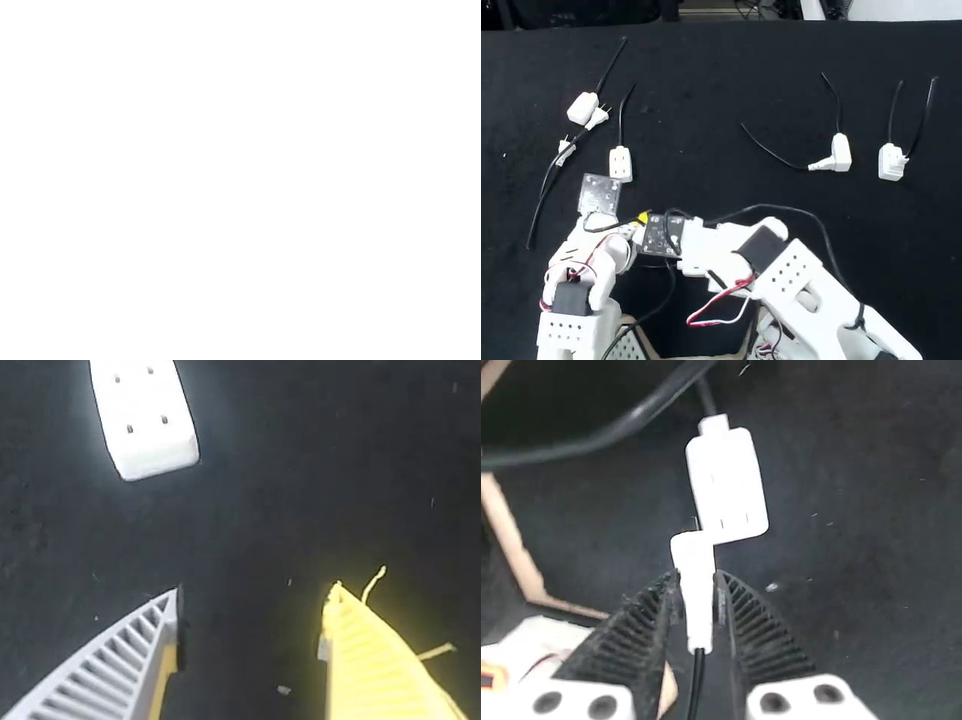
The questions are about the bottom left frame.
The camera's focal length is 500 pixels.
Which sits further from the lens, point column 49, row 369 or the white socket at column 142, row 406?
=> Point column 49, row 369, by depth.
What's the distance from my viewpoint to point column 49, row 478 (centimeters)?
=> The camera is 18.4 centimeters from point column 49, row 478.
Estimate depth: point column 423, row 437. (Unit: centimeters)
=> Close to 19.7 centimeters.
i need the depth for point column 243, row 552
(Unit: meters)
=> Maybe 0.175 meters.
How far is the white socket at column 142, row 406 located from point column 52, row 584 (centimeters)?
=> Somewhere around 6.7 centimeters.
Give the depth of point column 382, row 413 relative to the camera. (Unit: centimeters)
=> Somewhere near 20.0 centimeters.
